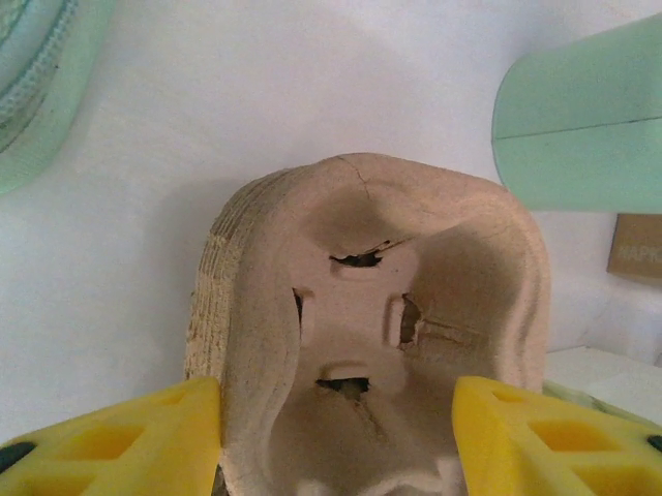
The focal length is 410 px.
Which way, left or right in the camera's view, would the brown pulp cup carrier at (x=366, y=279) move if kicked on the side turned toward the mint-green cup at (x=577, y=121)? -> Left
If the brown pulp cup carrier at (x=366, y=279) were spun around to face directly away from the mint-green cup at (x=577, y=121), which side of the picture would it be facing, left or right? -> Left
